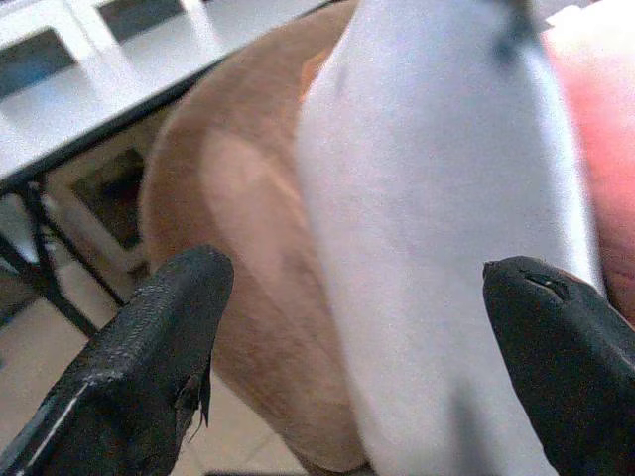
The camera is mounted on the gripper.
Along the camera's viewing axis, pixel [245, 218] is 45.9cm out.
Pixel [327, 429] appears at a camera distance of 40.3cm.
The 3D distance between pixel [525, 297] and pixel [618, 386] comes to 2.4cm.
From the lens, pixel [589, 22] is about 42.2cm away.
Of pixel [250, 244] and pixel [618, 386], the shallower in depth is pixel [618, 386].
